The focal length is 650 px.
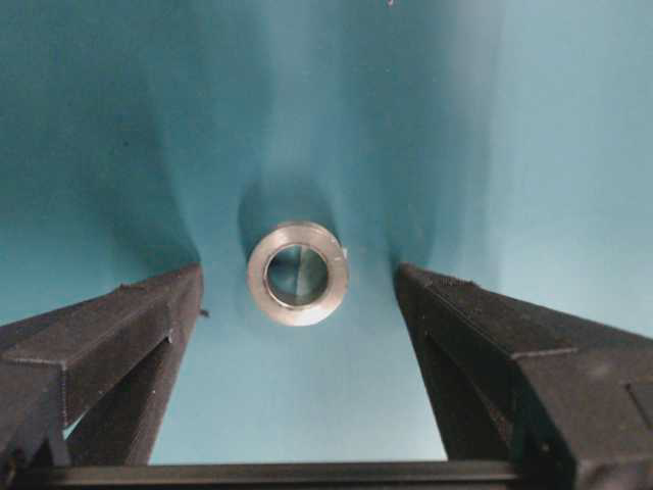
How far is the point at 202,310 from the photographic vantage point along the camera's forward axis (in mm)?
143

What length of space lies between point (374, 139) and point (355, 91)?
0.036ft

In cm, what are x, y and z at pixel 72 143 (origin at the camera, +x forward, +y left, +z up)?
(13.7, 5.1, 2.1)

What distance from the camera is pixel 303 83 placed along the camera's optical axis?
0.448ft

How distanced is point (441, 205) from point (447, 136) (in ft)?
0.05

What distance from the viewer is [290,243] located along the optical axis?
0.440 feet

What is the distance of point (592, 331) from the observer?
0.10 m

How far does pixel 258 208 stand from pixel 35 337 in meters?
0.06

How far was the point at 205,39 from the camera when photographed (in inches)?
5.32

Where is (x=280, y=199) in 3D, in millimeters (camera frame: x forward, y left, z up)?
(140, 7, 9)

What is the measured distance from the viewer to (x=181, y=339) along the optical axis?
144 mm

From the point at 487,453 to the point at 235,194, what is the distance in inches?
2.82

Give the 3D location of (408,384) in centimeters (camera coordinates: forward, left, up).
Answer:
(15.0, -2.2, -3.3)

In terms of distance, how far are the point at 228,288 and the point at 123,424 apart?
37 millimetres

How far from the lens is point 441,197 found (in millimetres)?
140

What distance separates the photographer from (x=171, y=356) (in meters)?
0.14

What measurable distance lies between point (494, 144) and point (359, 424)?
0.231ft

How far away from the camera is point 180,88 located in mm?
136
